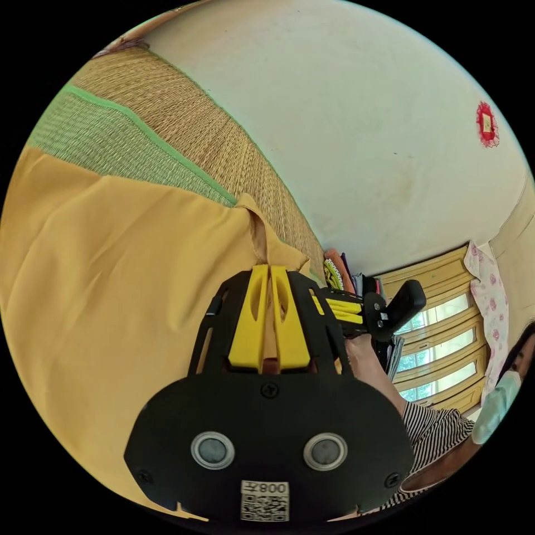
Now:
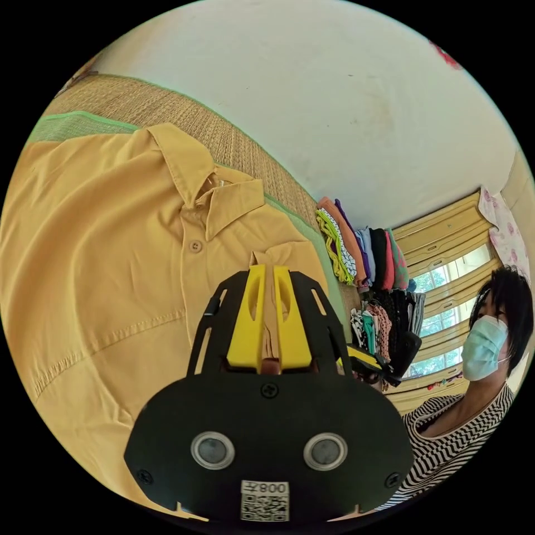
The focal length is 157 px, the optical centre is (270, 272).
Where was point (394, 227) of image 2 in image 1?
[382, 272]
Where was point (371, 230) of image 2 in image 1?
[364, 277]
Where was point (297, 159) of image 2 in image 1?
[320, 215]
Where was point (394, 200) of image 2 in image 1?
[388, 252]
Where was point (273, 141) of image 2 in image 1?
[306, 196]
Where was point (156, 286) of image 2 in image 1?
hidden
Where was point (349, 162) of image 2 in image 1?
[361, 222]
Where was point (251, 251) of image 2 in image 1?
hidden
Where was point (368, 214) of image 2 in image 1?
[363, 261]
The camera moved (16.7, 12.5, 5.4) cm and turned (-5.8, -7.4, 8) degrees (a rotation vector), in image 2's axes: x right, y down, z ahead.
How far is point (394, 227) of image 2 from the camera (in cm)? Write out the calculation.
Same point in image 1: (382, 272)
Lens distortion: too large to triangulate
Estimated depth ≈ 132.4 cm
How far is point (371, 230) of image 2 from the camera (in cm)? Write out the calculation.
Same point in image 1: (364, 277)
Lens distortion: too large to triangulate
Estimated depth ≈ 104.9 cm
